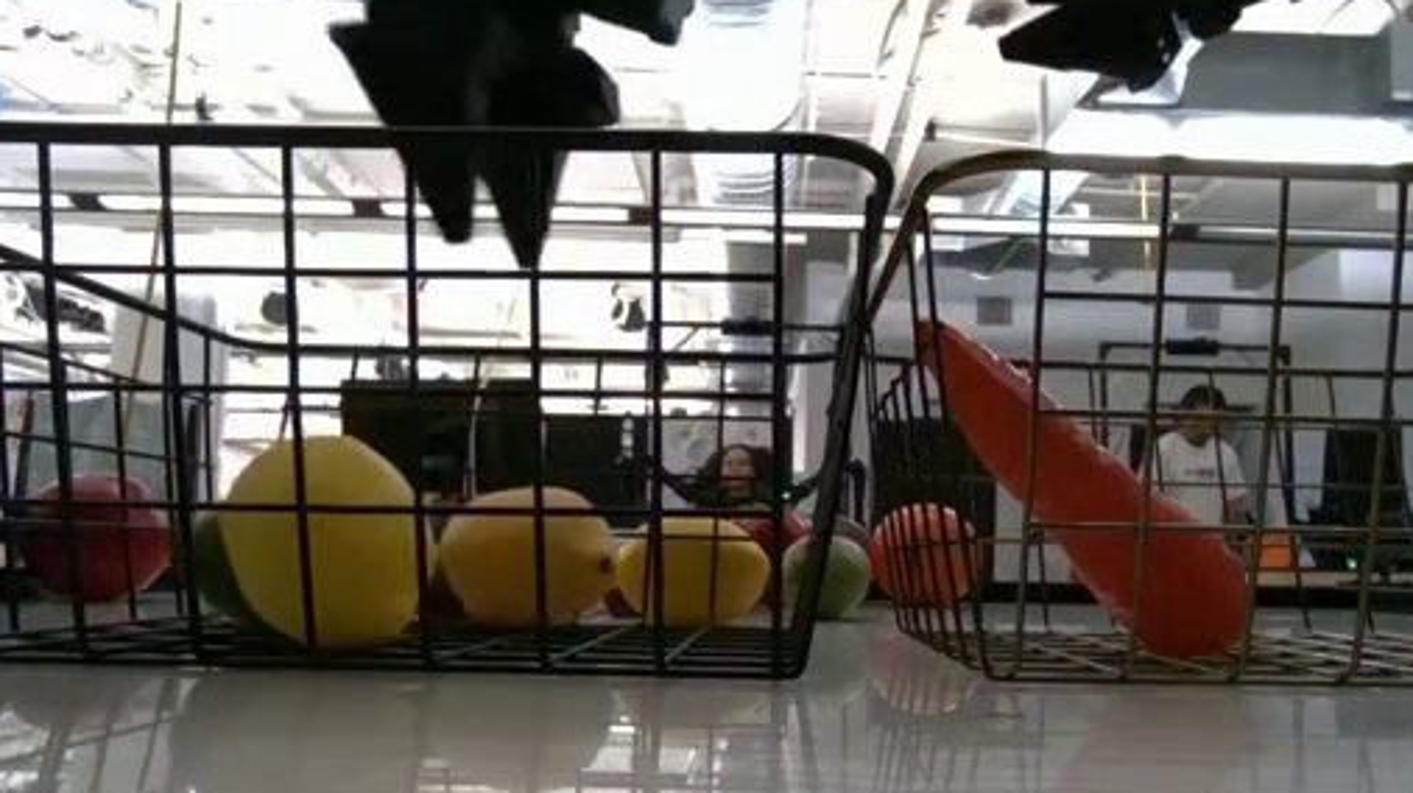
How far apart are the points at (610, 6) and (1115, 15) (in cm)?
25.8
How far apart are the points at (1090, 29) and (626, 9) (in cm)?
24.0
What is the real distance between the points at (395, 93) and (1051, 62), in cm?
31.2
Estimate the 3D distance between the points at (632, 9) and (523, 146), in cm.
8.3
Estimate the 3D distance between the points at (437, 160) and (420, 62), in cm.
3.4
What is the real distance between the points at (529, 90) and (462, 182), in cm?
9.9
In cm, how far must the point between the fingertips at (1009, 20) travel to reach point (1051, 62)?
4.4
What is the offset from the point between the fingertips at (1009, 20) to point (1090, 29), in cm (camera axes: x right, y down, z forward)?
4.9, -1.2, 3.2
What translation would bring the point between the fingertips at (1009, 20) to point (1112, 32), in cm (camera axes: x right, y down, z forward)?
6.0, -1.0, 3.3
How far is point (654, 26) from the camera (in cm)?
36.9
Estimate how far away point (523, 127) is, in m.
0.407
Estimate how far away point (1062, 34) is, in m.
0.456
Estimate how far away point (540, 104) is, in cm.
40.9
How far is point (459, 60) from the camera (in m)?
0.314
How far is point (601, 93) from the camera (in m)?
0.420
